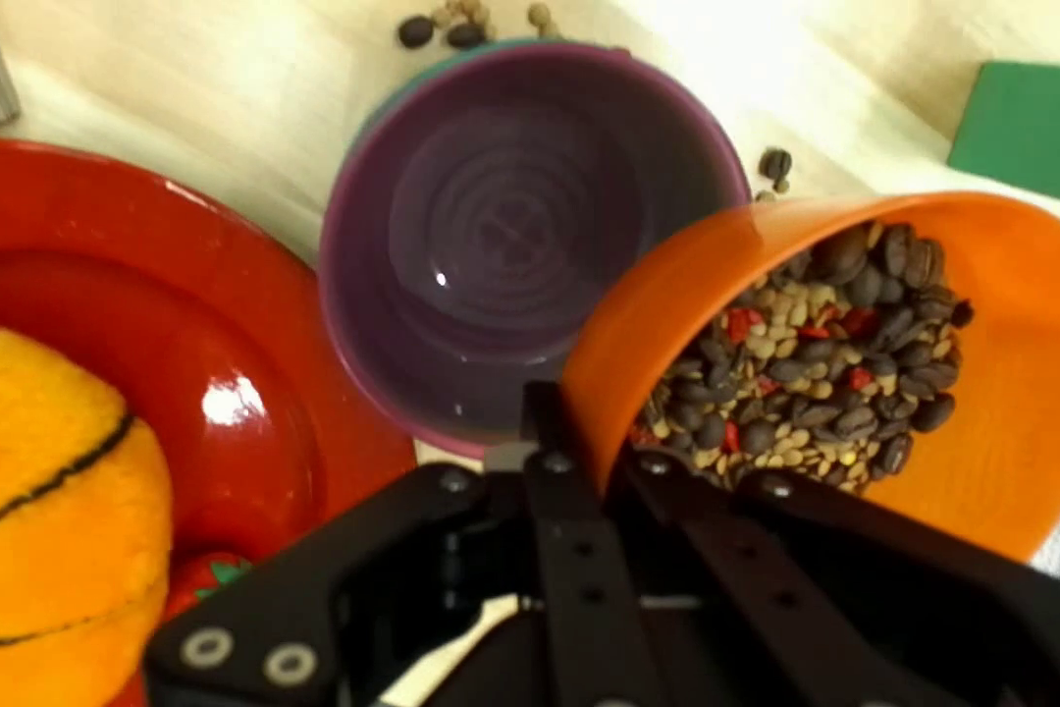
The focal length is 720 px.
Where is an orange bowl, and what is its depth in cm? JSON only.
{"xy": [662, 304], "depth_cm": 13.6}
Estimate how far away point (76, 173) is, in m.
0.211
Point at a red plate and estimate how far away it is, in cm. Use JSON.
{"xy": [232, 344], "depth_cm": 26.0}
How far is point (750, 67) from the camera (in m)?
0.235
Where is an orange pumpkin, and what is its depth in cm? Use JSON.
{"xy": [6, 512], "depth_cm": 18.5}
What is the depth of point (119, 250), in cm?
22.9
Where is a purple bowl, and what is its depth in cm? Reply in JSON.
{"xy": [516, 225], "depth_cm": 24.1}
